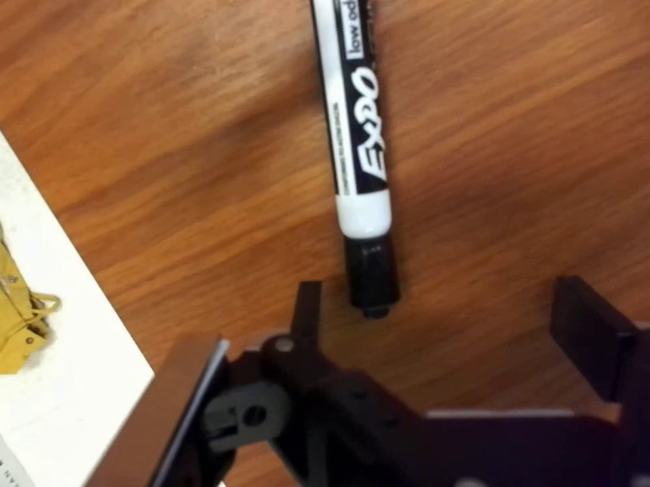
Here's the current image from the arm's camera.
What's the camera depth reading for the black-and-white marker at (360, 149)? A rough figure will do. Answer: about 0.15 m
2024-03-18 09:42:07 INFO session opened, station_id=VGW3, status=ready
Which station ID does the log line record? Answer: VGW3
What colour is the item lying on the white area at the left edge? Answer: It is a mustard yellow.
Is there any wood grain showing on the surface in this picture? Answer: Yes, there is.
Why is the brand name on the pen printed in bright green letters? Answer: The brand name is actually printed in white letters, not green.
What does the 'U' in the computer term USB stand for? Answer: Universal
